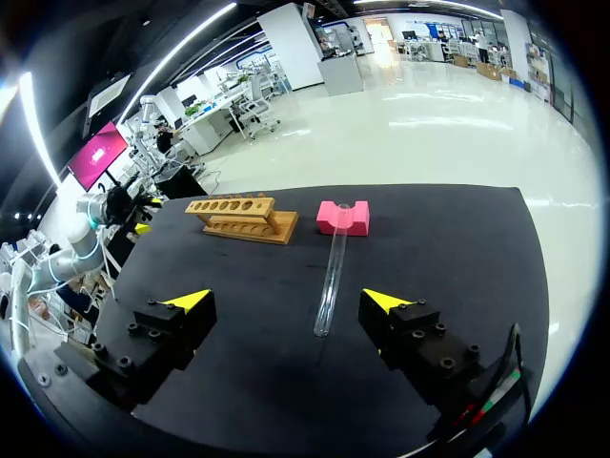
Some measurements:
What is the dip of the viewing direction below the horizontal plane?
Approximately 48 degrees.
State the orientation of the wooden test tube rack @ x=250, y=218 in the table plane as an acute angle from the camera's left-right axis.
Approximately 13 degrees.
